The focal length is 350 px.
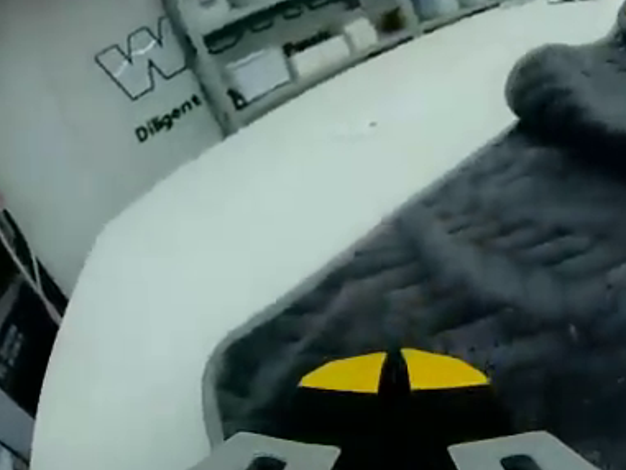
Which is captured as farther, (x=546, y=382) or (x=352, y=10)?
(x=352, y=10)

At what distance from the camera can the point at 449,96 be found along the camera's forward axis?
0.359m

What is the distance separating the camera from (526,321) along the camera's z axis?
10.6cm

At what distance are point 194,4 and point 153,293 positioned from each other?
2.040m

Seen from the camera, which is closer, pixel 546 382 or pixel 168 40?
pixel 546 382

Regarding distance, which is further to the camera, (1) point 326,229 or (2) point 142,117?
(2) point 142,117

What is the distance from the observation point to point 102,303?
14.78 inches

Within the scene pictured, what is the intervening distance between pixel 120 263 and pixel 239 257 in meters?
0.286

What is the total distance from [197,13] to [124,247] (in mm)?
1807

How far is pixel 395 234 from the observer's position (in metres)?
0.197

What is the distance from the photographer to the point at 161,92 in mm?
2176

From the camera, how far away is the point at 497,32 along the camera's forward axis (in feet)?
1.894

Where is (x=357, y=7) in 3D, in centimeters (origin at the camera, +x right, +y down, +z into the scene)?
(30.2, -197.5, 257.0)

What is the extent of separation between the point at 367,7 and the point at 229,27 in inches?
49.65

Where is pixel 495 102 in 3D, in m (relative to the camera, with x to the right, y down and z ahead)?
(0.175, -0.129, 0.290)

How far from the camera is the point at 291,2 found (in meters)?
2.336

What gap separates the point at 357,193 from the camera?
10.79 inches
